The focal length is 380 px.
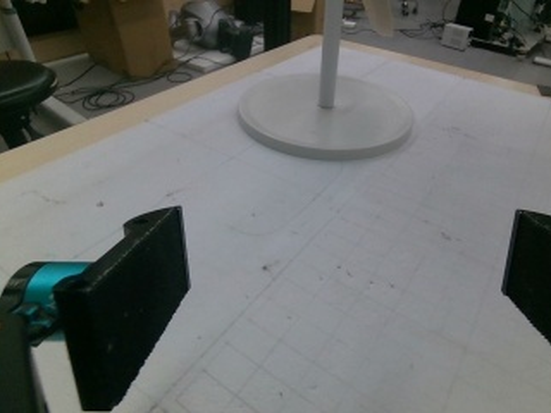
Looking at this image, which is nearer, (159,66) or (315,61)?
(315,61)

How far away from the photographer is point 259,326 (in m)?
0.232

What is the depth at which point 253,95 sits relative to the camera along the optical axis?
0.465 m

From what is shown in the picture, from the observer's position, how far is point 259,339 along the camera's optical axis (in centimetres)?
22.5

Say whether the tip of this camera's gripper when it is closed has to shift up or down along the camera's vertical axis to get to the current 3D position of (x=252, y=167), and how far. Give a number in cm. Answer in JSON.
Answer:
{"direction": "up", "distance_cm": 4.5}

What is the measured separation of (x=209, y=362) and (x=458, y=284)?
0.175 m

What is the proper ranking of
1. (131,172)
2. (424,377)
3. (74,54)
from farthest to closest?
1. (74,54)
2. (131,172)
3. (424,377)

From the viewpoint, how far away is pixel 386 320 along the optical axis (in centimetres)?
23.3

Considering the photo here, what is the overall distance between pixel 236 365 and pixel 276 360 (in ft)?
0.073

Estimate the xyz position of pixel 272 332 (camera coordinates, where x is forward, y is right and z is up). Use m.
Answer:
(0.228, -0.001, -0.077)

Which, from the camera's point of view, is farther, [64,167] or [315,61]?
[315,61]

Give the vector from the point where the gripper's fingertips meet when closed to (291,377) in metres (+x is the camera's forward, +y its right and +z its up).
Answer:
(0.094, -0.010, -0.087)

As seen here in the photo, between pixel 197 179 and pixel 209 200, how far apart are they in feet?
0.111

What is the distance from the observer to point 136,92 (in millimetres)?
2005

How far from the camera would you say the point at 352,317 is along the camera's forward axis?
0.773 feet

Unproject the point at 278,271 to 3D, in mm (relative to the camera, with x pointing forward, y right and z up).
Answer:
(266, 2, -46)

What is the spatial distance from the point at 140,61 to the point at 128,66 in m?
0.073

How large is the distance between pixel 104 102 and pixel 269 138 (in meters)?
1.777

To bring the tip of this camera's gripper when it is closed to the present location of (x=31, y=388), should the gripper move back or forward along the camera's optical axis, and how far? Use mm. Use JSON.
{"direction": "back", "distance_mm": 62}

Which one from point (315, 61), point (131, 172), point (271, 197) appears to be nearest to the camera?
point (271, 197)

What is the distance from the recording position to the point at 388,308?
0.787ft

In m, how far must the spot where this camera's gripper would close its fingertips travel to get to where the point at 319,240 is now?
0.179

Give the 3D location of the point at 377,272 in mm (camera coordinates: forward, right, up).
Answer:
(264, 74, -48)

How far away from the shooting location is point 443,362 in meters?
0.211

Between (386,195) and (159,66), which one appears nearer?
(386,195)

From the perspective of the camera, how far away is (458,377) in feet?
0.666

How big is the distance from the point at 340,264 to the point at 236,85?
0.343 metres
